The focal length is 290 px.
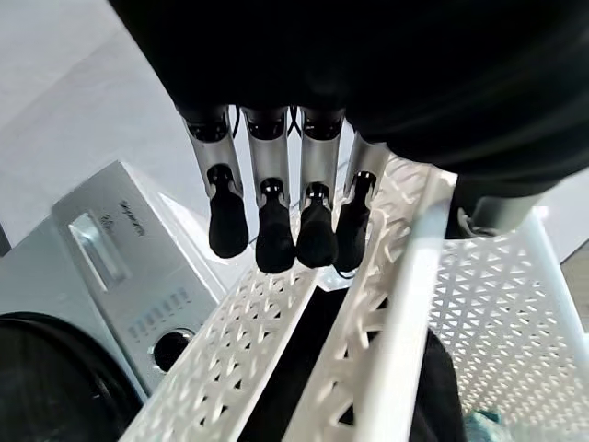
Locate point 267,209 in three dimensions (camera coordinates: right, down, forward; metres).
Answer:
(-0.014, -0.012, 0.122)

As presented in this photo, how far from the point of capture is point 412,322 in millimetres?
88

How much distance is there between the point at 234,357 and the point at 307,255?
5.07 inches

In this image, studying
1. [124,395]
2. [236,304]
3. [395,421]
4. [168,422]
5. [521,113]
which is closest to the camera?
[521,113]

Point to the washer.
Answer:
(121, 276)

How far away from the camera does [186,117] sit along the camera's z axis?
0.089 m

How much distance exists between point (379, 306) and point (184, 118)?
0.290 feet

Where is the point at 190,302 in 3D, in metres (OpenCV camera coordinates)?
(-0.133, 0.078, 0.345)

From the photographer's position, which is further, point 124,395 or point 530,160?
point 124,395

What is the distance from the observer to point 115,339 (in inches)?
14.18

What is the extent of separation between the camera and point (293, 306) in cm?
18.8

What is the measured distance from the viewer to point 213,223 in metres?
0.120

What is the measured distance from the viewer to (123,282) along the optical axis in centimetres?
36.3

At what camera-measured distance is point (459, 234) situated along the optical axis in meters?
0.111

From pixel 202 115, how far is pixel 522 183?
9.2 centimetres

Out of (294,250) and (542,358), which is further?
(542,358)

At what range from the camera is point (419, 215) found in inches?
4.20

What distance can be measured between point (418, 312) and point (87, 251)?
41.7cm
